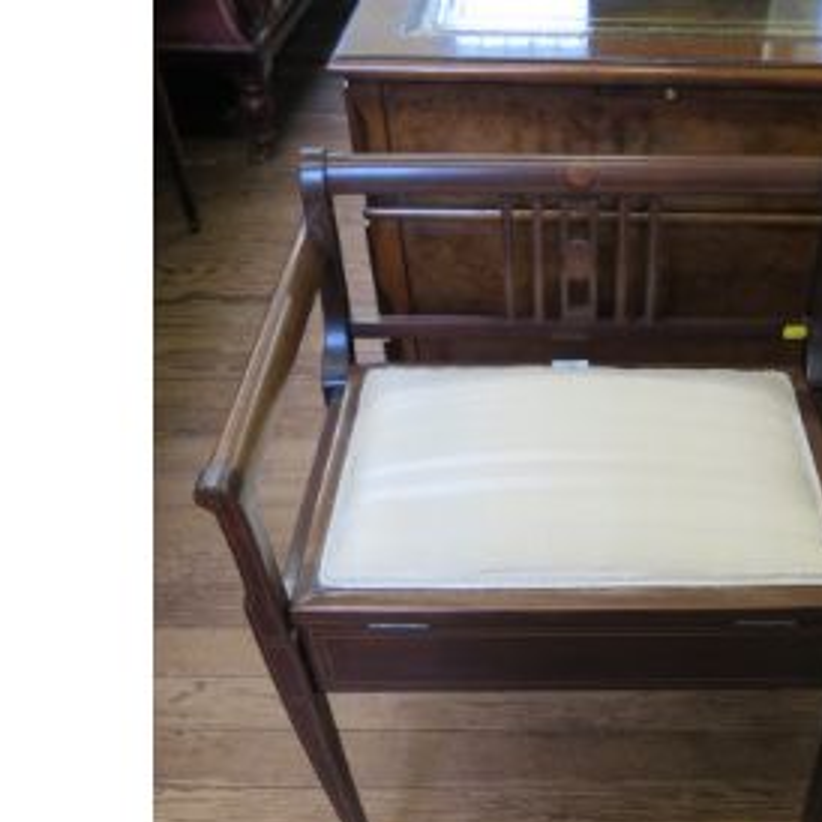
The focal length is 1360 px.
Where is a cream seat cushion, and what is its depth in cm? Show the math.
Location: (577, 481)
Endpoints: (343, 475), (817, 487)
Size in the image = √((817 - 343)² + (487 - 475)²) = 474 px
Real size ≈ 40.8 cm
Depth = focal length × real size / size in the image = 1360 × 40.8 / 474 = 117.1 cm
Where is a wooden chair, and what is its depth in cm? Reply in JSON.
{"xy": [586, 466], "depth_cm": 117.6}
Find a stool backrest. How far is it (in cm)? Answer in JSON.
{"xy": [577, 241], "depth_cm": 135.0}
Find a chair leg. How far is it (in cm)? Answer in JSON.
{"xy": [322, 748], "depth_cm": 121.7}
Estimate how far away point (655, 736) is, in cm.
156.8
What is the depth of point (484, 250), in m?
1.47
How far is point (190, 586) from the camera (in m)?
1.74
